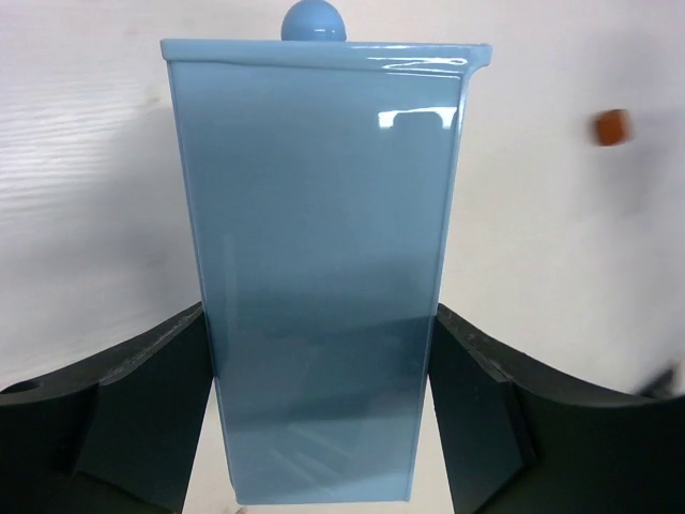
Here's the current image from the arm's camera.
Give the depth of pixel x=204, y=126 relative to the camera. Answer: 97 mm.
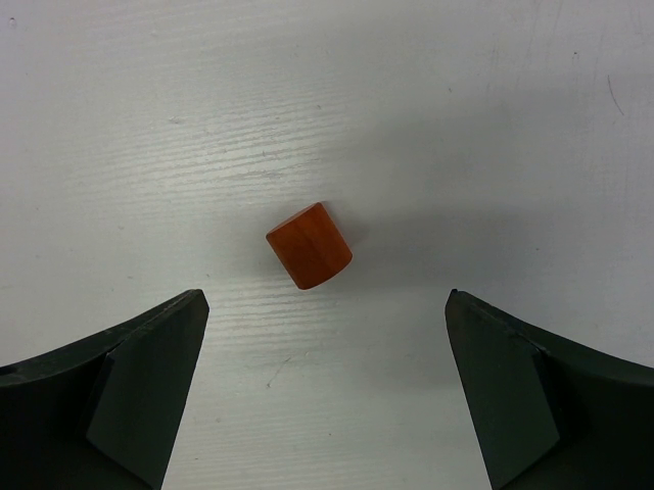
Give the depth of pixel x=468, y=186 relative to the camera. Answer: 188 mm.
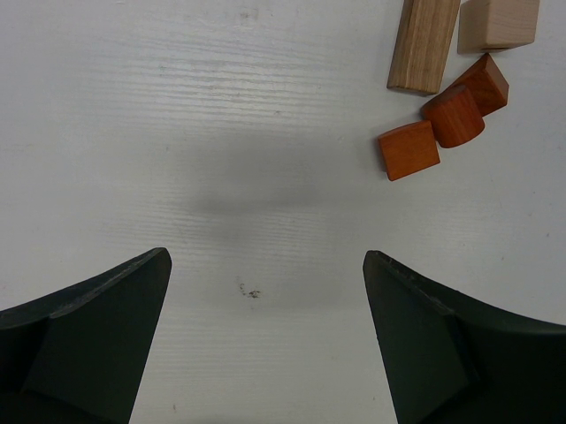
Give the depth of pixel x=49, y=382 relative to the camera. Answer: 73 mm.
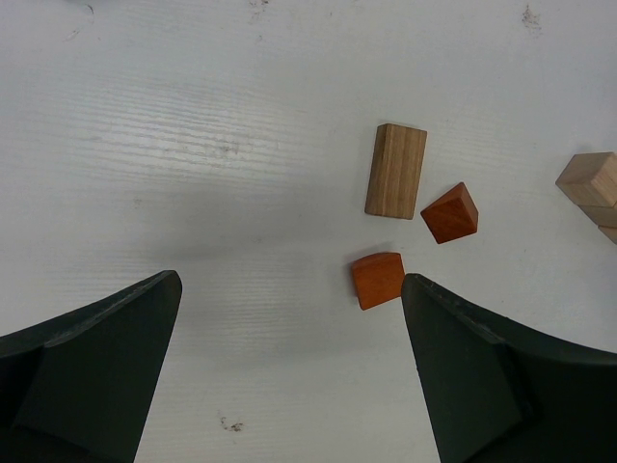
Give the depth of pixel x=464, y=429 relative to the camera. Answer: 94 mm.
